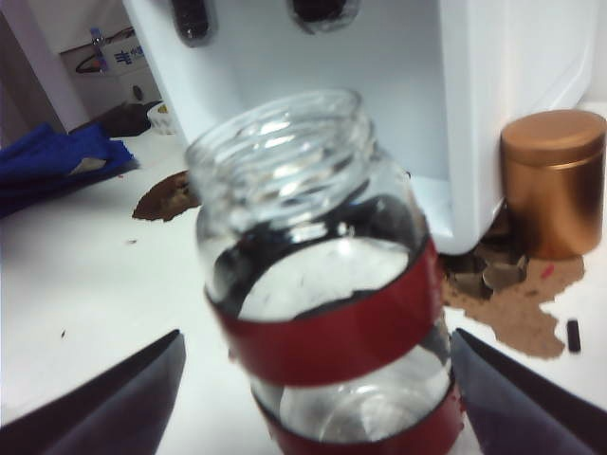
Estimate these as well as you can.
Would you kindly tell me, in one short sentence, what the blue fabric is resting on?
The blue fabric is on the white surface.
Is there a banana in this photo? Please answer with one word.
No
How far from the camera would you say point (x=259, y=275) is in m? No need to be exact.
Somewhere near 0.10 metres.
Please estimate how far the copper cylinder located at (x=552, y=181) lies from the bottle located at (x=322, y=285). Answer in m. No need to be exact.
approx 0.17 metres
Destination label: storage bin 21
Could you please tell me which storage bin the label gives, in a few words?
Storage bin 21
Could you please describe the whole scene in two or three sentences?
Clear glass with red bands stands in the foreground on a white surface, between the dark, blurry tips of a gripper. Behind it are a white frame-like structure, a copper-coloured cylinder and some irregular brown patches. Blue fabric lies to the left, with a few small items in the background.
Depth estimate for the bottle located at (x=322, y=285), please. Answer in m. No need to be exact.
Roughly 0.09 metres from the viewpoint.
